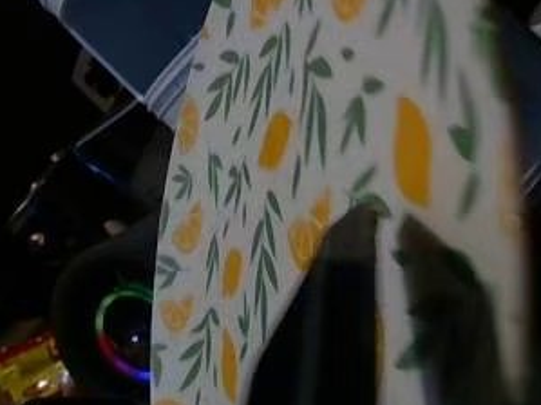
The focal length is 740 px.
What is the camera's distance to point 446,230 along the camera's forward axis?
93 mm

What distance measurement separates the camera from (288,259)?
16.0 cm

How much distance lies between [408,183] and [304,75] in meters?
0.057

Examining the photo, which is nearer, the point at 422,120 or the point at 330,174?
the point at 422,120

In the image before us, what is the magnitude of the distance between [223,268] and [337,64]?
78 mm

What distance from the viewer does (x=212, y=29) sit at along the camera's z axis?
226 mm

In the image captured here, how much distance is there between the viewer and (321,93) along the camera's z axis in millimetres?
149

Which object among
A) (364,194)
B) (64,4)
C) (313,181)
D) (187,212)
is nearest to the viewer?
(364,194)

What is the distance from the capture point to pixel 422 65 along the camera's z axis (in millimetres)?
106

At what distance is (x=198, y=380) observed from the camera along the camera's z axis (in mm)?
222

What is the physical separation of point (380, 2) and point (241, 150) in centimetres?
7.8

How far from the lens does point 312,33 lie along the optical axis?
0.506ft

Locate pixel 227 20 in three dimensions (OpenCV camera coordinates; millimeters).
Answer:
(-13, -53, 212)

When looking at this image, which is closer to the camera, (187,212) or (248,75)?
(248,75)

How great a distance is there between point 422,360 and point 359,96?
0.180ft

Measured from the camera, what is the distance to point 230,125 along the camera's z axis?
0.203 metres

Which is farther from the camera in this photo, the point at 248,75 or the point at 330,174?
the point at 248,75

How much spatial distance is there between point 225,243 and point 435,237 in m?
0.111

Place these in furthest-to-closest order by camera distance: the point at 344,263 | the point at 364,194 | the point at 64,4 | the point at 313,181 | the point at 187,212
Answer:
the point at 64,4 → the point at 187,212 → the point at 313,181 → the point at 364,194 → the point at 344,263

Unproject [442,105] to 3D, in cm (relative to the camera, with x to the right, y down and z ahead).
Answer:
(2.4, -1.3, 9.9)

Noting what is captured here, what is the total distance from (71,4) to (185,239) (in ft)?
0.825

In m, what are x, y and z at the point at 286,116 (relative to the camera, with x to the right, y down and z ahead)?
(0.004, -0.020, 0.165)

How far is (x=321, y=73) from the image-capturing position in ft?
0.489
